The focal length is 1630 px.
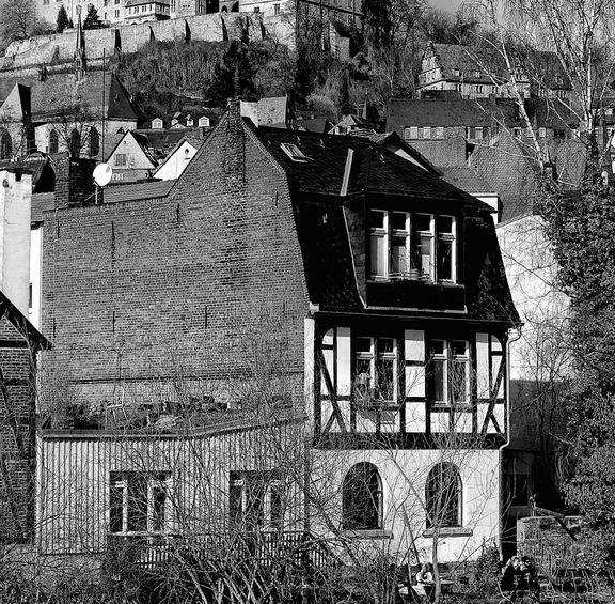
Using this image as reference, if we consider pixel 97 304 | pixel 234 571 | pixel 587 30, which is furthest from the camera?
pixel 97 304

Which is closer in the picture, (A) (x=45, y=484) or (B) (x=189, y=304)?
(A) (x=45, y=484)

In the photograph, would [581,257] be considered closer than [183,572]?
No

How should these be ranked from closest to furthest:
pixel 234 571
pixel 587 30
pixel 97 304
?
pixel 234 571
pixel 587 30
pixel 97 304

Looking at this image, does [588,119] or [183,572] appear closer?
[183,572]

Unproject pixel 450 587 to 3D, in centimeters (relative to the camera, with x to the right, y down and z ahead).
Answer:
(307, 614, 3554)

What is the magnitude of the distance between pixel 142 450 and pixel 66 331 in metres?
13.0

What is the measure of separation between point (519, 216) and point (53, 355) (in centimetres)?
1985

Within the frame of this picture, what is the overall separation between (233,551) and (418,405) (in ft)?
30.7

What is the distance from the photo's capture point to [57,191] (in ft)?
189

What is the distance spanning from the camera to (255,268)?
132ft

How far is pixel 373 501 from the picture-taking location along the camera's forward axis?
122ft

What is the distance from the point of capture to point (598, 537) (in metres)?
35.3

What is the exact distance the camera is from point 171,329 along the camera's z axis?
42.7 meters

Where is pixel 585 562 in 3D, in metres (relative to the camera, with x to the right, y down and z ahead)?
(5.96, 5.57, 35.31)

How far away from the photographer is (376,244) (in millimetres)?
39765

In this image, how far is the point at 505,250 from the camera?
51.4 metres

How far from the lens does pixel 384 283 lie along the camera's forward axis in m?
39.2

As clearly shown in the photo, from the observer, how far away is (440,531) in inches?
1482

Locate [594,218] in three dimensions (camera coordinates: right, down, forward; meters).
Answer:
(6.66, -1.94, 37.92)

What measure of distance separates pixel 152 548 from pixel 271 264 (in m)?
9.44

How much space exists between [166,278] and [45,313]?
565 centimetres

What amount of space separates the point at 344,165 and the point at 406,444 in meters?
7.87
